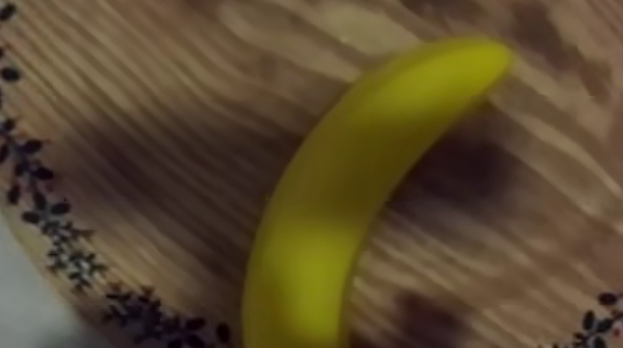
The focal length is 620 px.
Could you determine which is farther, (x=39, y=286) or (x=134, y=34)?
(x=39, y=286)

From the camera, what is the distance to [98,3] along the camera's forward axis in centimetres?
21.5

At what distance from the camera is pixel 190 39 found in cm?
21.6

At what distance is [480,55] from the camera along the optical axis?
20.6 centimetres

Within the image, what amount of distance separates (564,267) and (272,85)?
13.0 centimetres

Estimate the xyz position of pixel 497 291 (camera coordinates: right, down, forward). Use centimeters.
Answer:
(7.1, 4.4, 22.6)

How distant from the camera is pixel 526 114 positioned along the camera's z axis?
0.214 m

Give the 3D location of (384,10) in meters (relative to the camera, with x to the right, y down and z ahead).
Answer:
(0.026, -0.057, 0.211)

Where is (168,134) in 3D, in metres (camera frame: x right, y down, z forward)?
(-0.053, -0.015, 0.225)

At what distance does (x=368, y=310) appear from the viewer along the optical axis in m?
0.230

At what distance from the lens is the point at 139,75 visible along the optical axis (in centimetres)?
22.1

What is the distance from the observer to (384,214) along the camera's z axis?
22.4cm

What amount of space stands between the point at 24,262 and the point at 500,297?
196mm

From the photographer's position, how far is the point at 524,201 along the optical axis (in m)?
0.220

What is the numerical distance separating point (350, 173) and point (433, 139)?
0.032m

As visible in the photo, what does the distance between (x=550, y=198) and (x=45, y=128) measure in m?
0.196

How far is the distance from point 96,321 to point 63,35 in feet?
0.385

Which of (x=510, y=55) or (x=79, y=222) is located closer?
(x=510, y=55)

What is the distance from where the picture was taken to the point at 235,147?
22.4 centimetres

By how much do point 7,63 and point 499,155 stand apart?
0.193 meters
